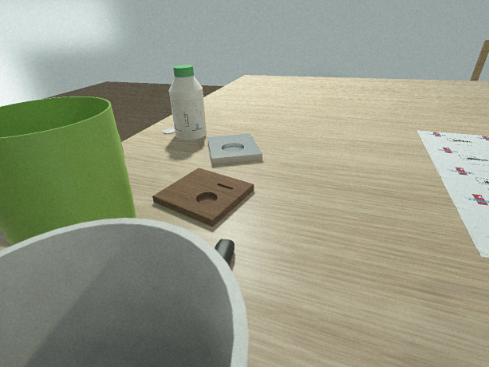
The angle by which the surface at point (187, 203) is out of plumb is 90 degrees.
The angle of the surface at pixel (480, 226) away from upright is 90 degrees.
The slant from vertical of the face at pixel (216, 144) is 90 degrees.
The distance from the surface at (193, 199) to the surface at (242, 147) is 149 mm.
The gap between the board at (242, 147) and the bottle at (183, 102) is 26 mm.
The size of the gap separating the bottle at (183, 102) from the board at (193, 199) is 119 mm.
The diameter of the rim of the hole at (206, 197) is 22 mm.
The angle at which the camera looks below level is 30 degrees.
